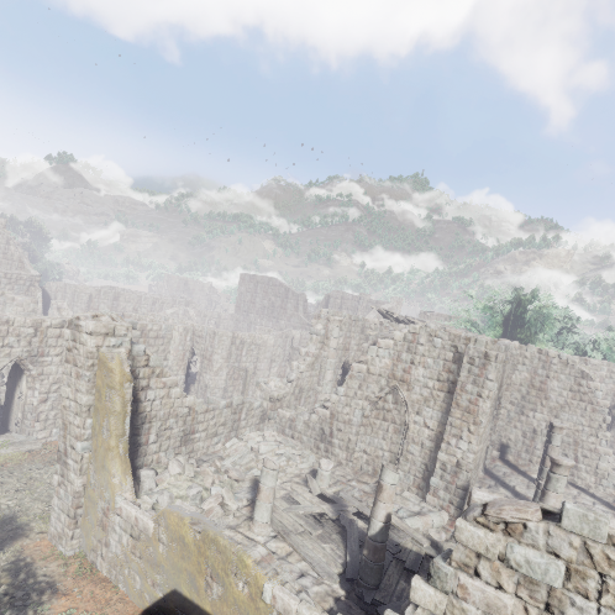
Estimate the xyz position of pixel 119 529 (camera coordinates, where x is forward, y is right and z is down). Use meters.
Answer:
(10.96, -5.36, 6.36)

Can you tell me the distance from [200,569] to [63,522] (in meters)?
5.89

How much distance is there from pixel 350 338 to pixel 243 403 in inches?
411

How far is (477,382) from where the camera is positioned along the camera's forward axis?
1496cm

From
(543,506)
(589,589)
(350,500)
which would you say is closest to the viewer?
(589,589)

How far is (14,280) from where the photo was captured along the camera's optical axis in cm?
3545

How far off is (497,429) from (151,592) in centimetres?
1945

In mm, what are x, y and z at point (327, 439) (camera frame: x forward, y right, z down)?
(18404, 980, 6321)

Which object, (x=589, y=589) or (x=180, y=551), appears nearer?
(x=589, y=589)

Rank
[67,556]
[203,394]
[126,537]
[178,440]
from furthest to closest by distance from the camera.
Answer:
[203,394] → [178,440] → [67,556] → [126,537]

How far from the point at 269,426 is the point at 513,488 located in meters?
12.5

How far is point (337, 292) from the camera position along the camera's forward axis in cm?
5764

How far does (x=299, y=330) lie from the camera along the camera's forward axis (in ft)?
150

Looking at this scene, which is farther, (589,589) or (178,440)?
(178,440)

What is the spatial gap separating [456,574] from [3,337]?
20.2 m

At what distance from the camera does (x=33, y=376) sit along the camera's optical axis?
19.2 metres

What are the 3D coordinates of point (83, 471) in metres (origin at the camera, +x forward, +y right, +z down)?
(11.90, -6.85, 5.06)

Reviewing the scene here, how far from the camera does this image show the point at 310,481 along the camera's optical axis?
14958 millimetres

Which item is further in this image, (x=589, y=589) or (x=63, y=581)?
(x=63, y=581)

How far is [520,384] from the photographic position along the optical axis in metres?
23.1

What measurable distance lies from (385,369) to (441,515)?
605 centimetres

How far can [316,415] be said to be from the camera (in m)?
18.8

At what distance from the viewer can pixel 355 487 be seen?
1583 centimetres
